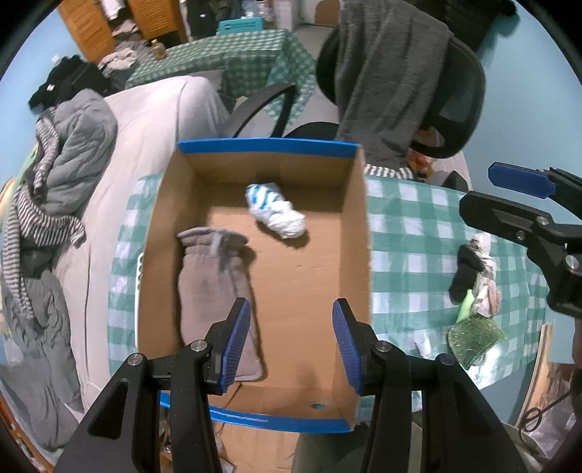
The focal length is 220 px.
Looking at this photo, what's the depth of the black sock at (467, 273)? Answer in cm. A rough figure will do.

26 cm

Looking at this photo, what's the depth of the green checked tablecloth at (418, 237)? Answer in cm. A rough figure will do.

31 cm

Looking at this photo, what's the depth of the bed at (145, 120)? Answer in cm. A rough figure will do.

68 cm

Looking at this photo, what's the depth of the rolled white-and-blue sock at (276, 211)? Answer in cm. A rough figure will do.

28 cm

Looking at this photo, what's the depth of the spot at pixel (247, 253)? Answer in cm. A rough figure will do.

31 cm

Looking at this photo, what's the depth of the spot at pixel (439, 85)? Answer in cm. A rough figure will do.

34 cm

